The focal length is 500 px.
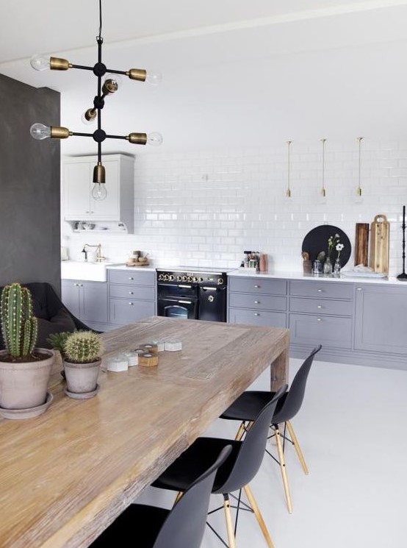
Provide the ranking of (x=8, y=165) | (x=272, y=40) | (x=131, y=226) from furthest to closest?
(x=131, y=226) → (x=8, y=165) → (x=272, y=40)

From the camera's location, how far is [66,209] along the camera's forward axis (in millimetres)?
7590

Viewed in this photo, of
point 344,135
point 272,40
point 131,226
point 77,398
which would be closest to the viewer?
point 77,398

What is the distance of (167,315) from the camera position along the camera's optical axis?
22.3 feet

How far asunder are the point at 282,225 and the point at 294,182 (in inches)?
23.4

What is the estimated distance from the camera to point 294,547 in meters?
2.44

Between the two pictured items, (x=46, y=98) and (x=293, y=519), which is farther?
(x=46, y=98)

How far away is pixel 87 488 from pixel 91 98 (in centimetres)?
402

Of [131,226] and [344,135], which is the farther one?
[131,226]

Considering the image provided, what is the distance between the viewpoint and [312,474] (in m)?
3.21

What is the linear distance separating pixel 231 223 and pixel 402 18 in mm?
4371

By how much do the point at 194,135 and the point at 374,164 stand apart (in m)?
2.28

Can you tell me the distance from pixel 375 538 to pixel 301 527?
36 centimetres

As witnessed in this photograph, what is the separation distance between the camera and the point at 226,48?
334 centimetres

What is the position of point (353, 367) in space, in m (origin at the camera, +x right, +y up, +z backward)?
(1.71, -1.07, -5.75)

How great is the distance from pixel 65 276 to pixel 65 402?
5.65 metres

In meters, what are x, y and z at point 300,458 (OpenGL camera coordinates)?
(0.61, -1.17, -3.20)

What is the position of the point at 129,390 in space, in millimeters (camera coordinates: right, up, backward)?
(-319, -505, -2176)

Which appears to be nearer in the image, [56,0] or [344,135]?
[56,0]

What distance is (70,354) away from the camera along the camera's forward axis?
2.02 metres

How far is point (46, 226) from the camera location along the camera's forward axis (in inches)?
182

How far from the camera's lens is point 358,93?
432 cm

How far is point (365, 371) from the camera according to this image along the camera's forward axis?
221 inches
